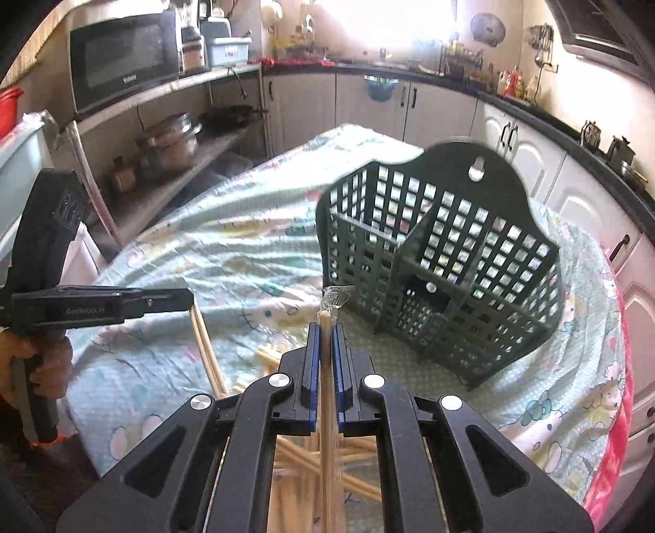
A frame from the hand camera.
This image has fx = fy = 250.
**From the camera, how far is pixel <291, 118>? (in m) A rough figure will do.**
1.30

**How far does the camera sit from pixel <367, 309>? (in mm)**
217

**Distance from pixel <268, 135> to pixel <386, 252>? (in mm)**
1514

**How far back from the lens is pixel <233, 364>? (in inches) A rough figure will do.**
8

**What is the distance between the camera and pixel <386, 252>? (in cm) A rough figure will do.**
16

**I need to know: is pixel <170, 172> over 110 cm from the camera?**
No.

